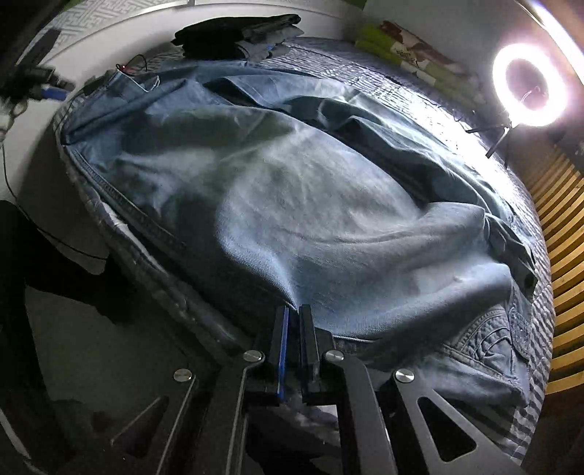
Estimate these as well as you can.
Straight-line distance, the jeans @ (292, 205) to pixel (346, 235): 4.4 cm.
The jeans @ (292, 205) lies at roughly 15.5 cm from the camera.
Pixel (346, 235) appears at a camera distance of 15.4 cm.
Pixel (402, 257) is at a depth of 15.2 cm.
